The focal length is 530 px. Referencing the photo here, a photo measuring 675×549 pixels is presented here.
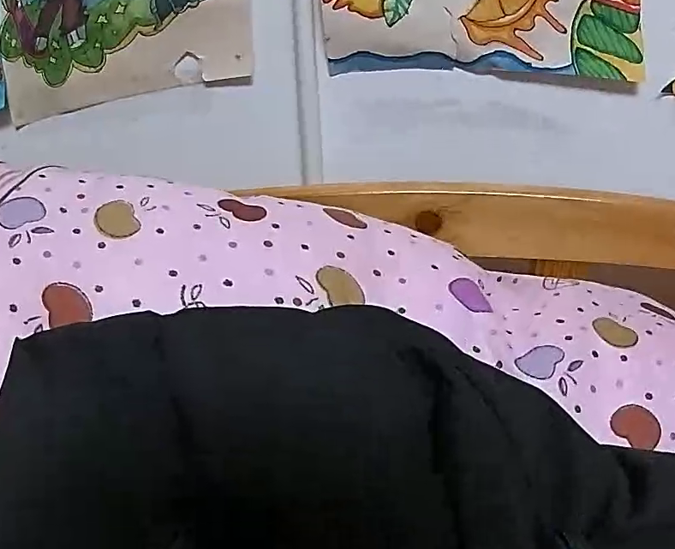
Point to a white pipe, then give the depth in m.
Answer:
[305, 63], 0.410 m

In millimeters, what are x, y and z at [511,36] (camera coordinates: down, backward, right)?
(-199, -380, 133)

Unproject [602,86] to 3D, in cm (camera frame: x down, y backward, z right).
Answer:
(-16.8, -38.3, 21.2)

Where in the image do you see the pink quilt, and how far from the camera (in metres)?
(209, 252), 0.176 metres

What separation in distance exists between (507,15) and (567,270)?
21.2 centimetres

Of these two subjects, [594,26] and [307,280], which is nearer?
[307,280]

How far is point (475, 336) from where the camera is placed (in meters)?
0.175

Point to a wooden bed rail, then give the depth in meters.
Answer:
(637, 226), 0.356 meters

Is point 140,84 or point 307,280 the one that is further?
point 140,84

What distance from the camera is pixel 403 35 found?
0.392m

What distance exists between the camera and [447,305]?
0.604ft

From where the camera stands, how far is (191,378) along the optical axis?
12.3 cm

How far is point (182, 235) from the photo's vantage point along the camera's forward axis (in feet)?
0.584

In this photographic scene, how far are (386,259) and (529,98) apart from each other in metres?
0.282

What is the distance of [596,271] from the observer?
377mm

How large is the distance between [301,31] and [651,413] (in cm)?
37.3

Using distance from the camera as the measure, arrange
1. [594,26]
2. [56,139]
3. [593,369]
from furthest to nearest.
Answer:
[56,139] → [594,26] → [593,369]

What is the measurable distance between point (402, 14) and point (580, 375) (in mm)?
330

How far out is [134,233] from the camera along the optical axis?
17.3 centimetres

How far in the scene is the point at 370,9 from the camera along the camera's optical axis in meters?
0.385
